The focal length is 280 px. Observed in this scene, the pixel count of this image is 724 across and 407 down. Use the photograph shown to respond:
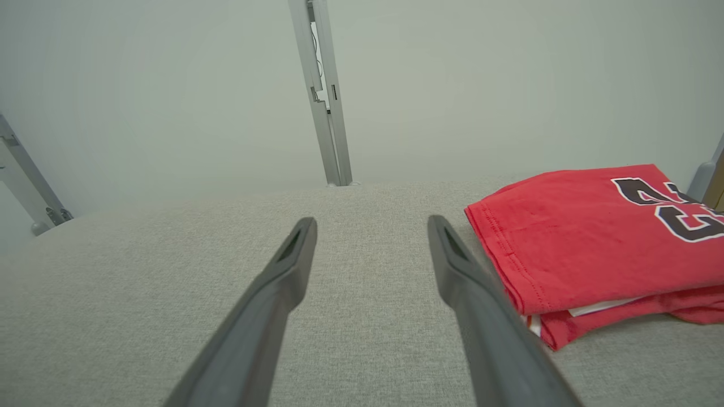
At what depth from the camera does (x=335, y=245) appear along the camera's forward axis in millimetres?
325

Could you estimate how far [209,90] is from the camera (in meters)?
0.707

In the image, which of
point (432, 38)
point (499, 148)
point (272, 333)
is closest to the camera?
point (272, 333)

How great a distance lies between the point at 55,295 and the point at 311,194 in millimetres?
344

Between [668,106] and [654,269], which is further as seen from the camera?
[668,106]

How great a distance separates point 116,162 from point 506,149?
114.6 cm

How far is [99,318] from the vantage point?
27.0cm

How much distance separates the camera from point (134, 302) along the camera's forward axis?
0.928 feet

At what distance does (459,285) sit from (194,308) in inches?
11.01

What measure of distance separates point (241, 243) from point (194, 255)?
0.194 feet

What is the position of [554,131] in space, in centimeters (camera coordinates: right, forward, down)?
(47.6, 68.3, -17.4)

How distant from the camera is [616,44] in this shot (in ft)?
1.918

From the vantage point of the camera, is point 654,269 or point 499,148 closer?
point 654,269

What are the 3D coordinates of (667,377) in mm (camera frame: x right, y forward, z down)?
(203, 171, 118)

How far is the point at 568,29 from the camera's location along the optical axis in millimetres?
583

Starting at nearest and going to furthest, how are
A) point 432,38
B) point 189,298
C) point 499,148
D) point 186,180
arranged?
point 189,298
point 432,38
point 499,148
point 186,180

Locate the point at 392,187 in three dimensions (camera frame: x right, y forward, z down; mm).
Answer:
(49, 452, -22)

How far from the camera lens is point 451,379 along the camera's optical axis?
19.1cm

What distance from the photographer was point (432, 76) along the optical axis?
2.134ft

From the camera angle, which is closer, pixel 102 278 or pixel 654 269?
pixel 654 269

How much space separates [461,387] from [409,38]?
0.657m

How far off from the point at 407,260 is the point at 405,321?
0.072m

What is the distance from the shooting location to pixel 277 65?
66.7cm
